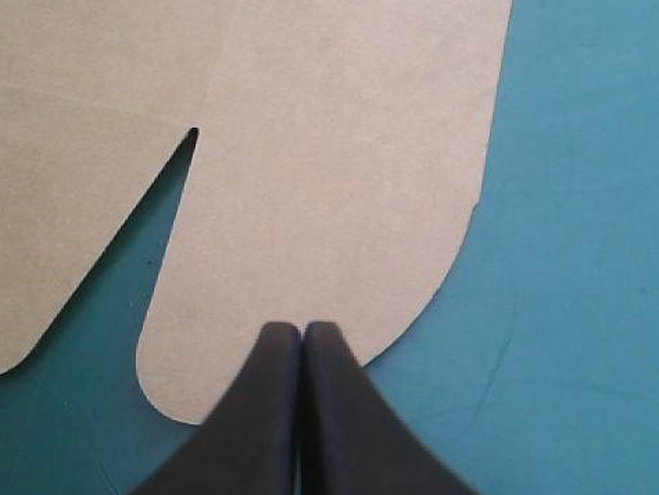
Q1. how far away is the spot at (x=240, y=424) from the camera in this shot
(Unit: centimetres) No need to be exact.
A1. 9 centimetres

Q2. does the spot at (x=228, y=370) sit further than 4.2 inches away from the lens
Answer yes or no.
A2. Yes

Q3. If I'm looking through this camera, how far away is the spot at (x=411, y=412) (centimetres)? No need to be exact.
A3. 18 centimetres

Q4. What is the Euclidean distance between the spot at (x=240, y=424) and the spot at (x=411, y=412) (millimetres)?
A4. 101 millimetres

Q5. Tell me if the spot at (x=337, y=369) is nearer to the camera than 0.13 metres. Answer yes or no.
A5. Yes

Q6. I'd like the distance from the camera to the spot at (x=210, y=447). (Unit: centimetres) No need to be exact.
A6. 8 centimetres

